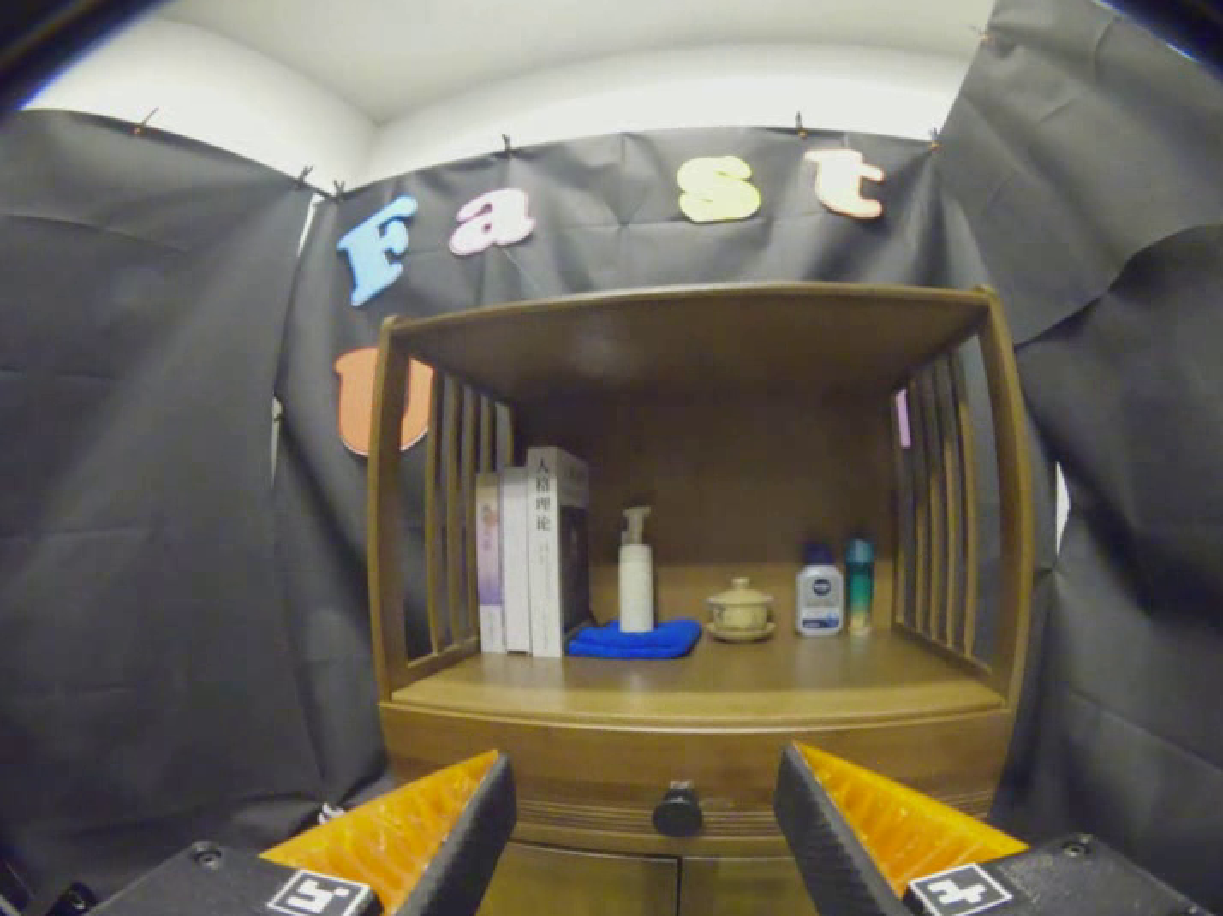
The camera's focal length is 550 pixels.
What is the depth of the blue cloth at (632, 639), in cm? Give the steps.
Physical size ≈ 14.4 cm
Edges: (572, 639), (698, 639)
Size in pixels = 698 - 572 = 126 px
Distance from the camera = focal length × physical size / size in pixels = 550 × 14.4 / 126 = 62.9 cm
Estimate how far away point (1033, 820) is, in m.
0.75
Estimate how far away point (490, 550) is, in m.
0.63
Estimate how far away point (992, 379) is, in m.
0.39
